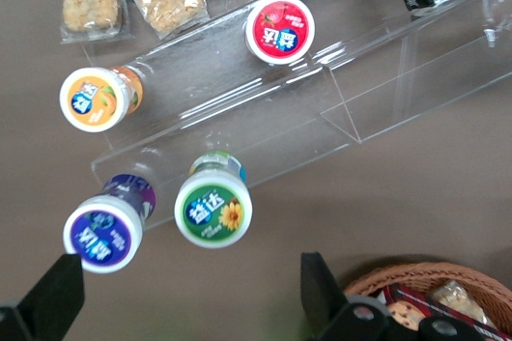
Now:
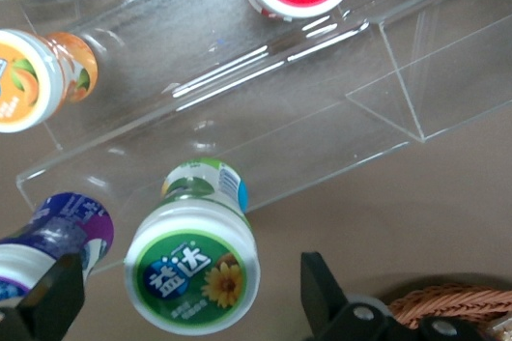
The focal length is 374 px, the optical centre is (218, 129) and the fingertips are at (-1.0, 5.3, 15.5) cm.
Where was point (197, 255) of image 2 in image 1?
[217, 198]
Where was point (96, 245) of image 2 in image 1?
[147, 206]
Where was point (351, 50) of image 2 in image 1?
[311, 83]
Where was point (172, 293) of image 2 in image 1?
[202, 221]
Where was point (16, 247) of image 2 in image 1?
[108, 197]
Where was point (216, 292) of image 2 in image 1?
[227, 220]
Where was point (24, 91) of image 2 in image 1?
[107, 106]
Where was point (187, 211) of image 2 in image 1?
[211, 174]
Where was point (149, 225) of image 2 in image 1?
[188, 182]
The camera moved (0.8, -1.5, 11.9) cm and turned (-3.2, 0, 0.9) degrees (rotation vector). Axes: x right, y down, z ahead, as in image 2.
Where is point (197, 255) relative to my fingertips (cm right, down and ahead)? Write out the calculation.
Match in image 1: (217, 198)
Lens distortion: small
With the camera's turn undone = (217, 198) rotated by (3.2, 0, -0.9) degrees = (218, 177)
Disparity in y = 177 − 255 = -78 px
Pixels from centre = 177 − 129 = 48 px
Depth = (focal length × move down − pixels from centre × move ahead) / disparity = (374 × (-1.5) − 48 × 11.9) / (-78) = (-561 − 571.2) / (-78) = -1132.2 / (-78) = 14.5 cm
Right of the camera = (x − centre x) × depth / focal length = (197 − 218) × 14.5 / 374 = -0.8 cm
Down from the camera = (y − centre y) × depth / focal length = (255 − 129) × 14.5 / 374 = 4.9 cm
From the fingertips = (right, down, depth) − fingertips = (-0.8, 4.9, 14.5) − (-1.0, 5.3, 15.5) = (0.2, -0.4, -1.0) cm
Between the fingers? yes
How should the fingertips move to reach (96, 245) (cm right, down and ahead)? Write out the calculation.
Match in image 1: (147, 206)
Lens distortion: small
With the camera's turn undone = (147, 206) rotated by (3.2, 0, -0.9) degrees = (149, 186)
Disparity in y = 186 − 245 = -59 px
Pixels from centre = 186 − 129 = 57 px
Depth = (focal length × move down − pixels from centre × move ahead) / disparity = (374 × (-1.5) − 57 × 11.9) / (-59) = (-561 − 678.3) / (-59) = -1239.3 / (-59) = 21.0 cm
Right of the camera = (x − centre x) × depth / focal length = (96 − 218) × 21.0 / 374 = -6.9 cm
Down from the camera = (y − centre y) × depth / focal length = (245 − 129) × 21.0 / 374 = 6.5 cm
From the fingertips = (right, down, depth) − fingertips = (-6.9, 6.5, 21.0) − (-1.0, 5.3, 15.5) = (-5.9, 1.2, 5.5) cm
Between the fingers? no
